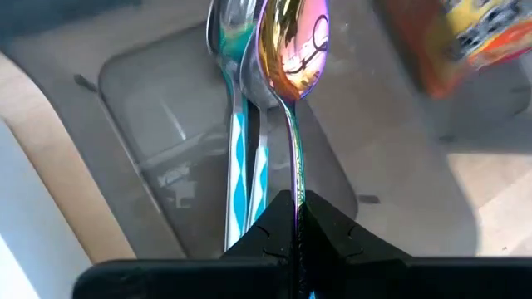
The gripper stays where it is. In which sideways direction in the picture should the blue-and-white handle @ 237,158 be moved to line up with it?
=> right
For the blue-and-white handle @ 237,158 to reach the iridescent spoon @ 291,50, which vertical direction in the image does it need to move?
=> up
